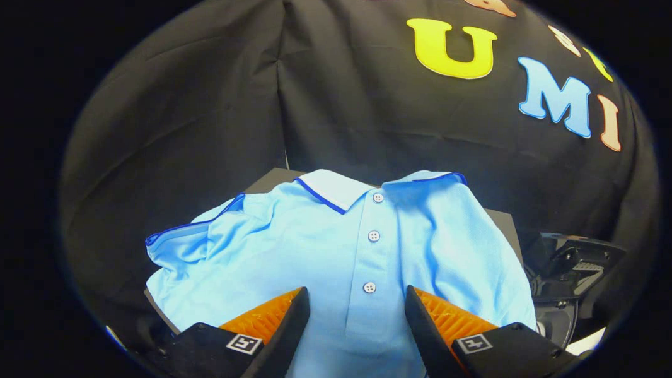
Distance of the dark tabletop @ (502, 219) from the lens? Estimated at 21.2 centimetres.
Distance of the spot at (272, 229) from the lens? Estimated at 20.2 centimetres.
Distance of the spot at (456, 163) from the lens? Estimated at 67.4 centimetres.
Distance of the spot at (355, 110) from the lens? Estimated at 68.5 centimetres.
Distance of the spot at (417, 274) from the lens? Estimated at 13.9 centimetres.
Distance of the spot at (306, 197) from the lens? Estimated at 23.8 centimetres.
